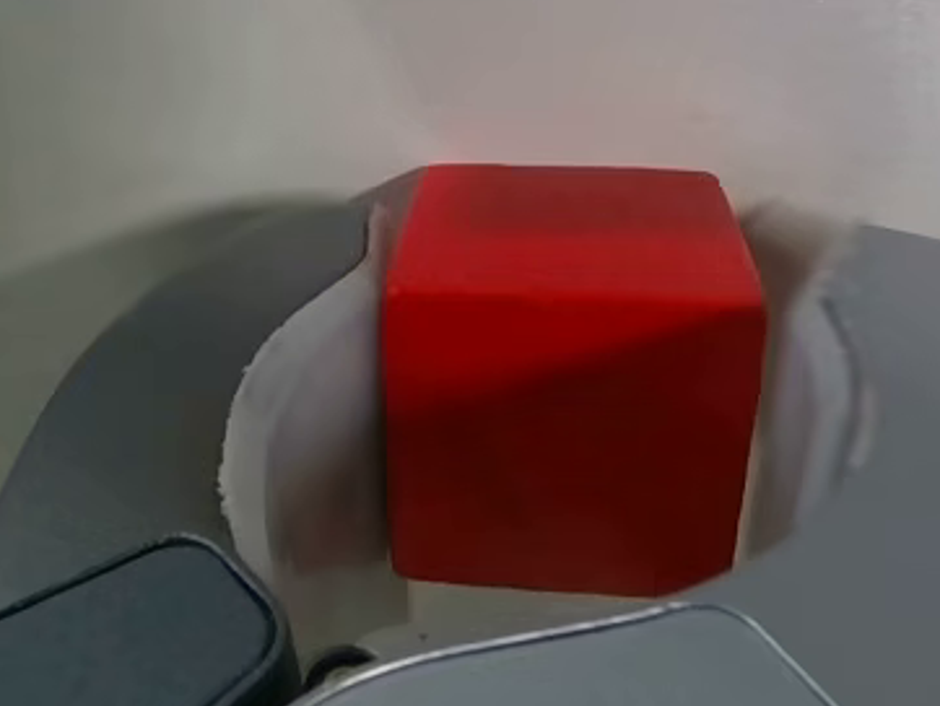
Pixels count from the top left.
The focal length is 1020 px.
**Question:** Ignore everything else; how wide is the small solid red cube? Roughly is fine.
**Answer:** Somewhere near 0.04 metres.

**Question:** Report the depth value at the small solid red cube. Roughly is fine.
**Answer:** The depth is 0.10 metres.

